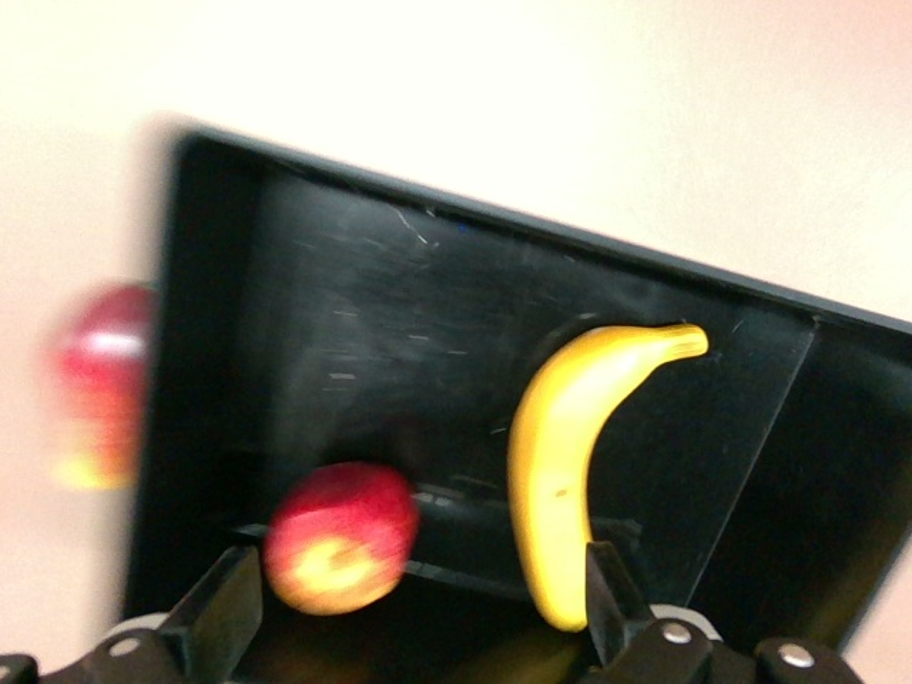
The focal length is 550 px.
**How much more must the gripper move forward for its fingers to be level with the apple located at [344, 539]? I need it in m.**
Approximately 0.096 metres.

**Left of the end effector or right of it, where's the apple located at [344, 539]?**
Left.

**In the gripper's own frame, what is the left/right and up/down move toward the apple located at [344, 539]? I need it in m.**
0.045 metres to the left, then 0.038 metres down.

